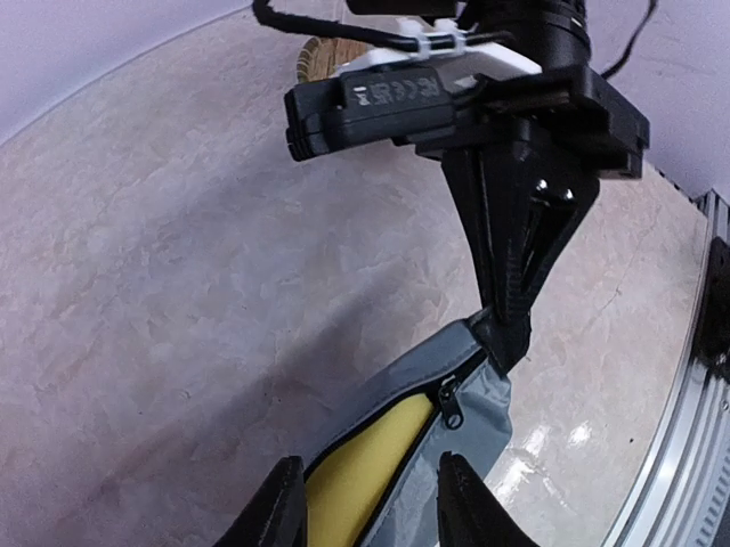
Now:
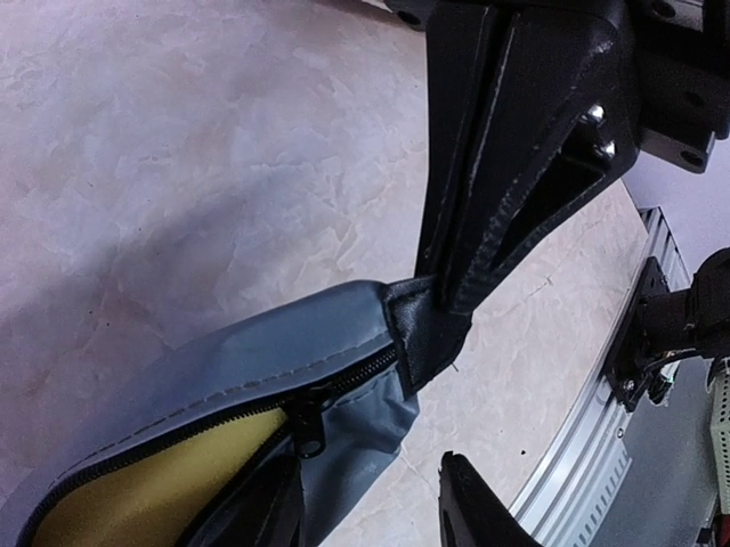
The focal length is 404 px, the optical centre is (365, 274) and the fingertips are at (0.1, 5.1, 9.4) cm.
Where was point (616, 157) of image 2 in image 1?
[577, 196]
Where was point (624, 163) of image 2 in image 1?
[588, 195]
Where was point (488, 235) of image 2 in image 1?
[509, 273]
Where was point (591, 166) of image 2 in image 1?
[567, 207]
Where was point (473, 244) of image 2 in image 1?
[503, 281]
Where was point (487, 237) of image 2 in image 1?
[509, 275]
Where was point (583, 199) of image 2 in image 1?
[569, 229]
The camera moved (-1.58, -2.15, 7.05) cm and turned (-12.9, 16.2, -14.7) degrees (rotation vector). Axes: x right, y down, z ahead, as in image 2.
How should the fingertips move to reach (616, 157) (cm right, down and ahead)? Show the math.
Same point in image 1: (577, 196)
Lens distortion: significant, but it mostly cancels in the depth
Corrected for the turn = (577, 196) rotated by (12.9, -16.2, 14.7) degrees = (478, 151)
Parallax in x = 478 − 616 = -138 px
Pixels from centre = 478 − 365 = 113 px
Depth = (focal length × move right − pixels from centre × move ahead) / parallax = (404 × (-1.58) − 113 × 7.05) / (-138) = (-638.32 − 796.65) / (-138) = -1434.97 / (-138) = 10.4 cm
Right of the camera ≈ 7.7 cm
Down from the camera ≈ -3.6 cm
From the fingertips = (right, down, depth) − fingertips = (7.7, -3.6, 10.4) − (0.1, 5.1, 9.4) = (7.6, -8.7, 1.0) cm
Between the fingers? no
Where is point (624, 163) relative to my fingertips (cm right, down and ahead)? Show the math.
Same point in image 1: (588, 195)
Lens distortion: significant, but it mostly cancels in the depth
Corrected for the turn = (588, 195) rotated by (12.9, -16.2, 14.7) degrees = (487, 154)
Parallax in x = 487 − 624 = -137 px
Pixels from centre = 487 − 365 = 122 px
Depth = (focal length × move right − pixels from centre × move ahead) / parallax = (404 × (-1.58) − 122 × 7.05) / (-137) = (-638.32 − 860.1) / (-137) = -1498.42 / (-137) = 10.9 cm
Right of the camera ≈ 8.4 cm
Down from the camera ≈ -3.6 cm
From the fingertips = (right, down, depth) − fingertips = (8.4, -3.6, 10.9) − (0.1, 5.1, 9.4) = (8.3, -8.7, 1.5) cm
Between the fingers? no
